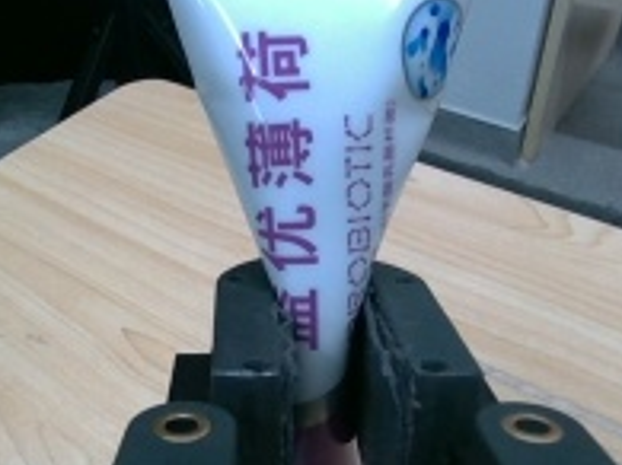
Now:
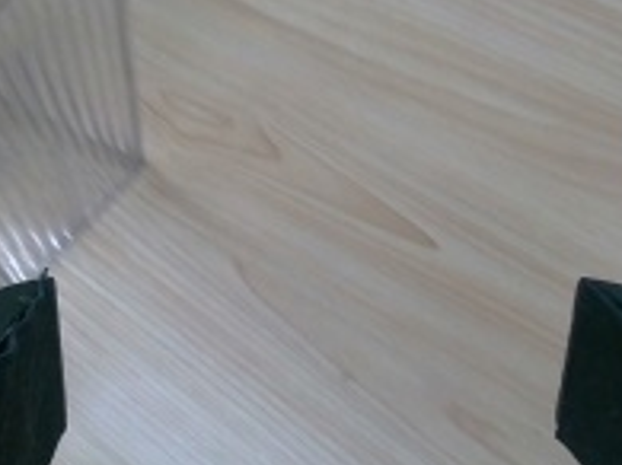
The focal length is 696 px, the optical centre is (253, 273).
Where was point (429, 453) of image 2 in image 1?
out of view
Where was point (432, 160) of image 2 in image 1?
out of view
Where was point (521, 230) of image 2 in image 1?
out of view
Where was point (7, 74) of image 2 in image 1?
out of view
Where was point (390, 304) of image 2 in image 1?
out of view
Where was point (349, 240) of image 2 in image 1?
out of view
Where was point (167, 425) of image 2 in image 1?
out of view
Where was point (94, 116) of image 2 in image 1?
out of view
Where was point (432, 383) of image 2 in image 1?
out of view
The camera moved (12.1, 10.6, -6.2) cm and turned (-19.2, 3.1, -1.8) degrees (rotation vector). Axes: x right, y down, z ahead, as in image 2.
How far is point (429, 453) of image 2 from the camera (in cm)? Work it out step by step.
Match in image 1: out of view, so can't triangulate
Estimated depth ≈ 22.6 cm
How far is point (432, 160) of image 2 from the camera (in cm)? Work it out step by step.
Match in image 1: out of view, so can't triangulate
Estimated depth ≈ 28.1 cm
